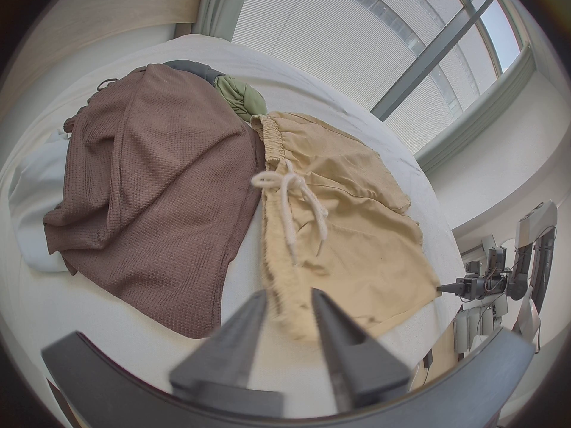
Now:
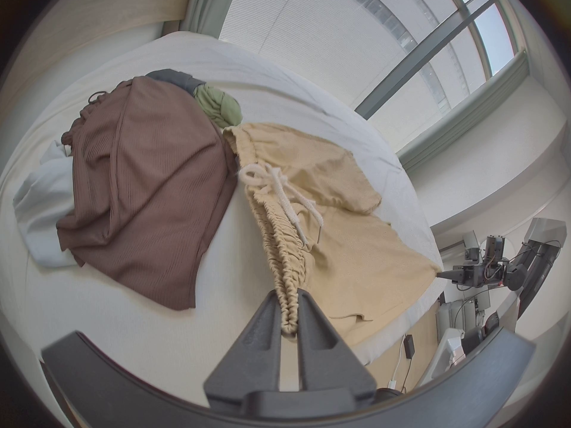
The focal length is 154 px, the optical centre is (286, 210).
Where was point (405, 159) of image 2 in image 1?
[421, 162]
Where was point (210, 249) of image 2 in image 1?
[237, 257]
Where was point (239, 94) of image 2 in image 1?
[260, 89]
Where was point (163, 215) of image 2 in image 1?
[178, 212]
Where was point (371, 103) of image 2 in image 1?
[384, 106]
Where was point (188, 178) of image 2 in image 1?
[210, 169]
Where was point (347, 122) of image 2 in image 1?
[367, 122]
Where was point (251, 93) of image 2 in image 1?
[272, 89]
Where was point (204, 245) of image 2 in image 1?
[230, 252]
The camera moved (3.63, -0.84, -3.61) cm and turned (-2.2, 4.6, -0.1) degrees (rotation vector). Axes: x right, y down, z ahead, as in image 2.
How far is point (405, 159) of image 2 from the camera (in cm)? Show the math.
Match in image 1: (421, 162)
Lens distortion: too large to triangulate
Estimated depth ≈ 146.3 cm
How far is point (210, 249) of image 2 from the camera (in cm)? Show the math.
Match in image 1: (237, 257)
Lens distortion: too large to triangulate
Estimated depth ≈ 18.7 cm
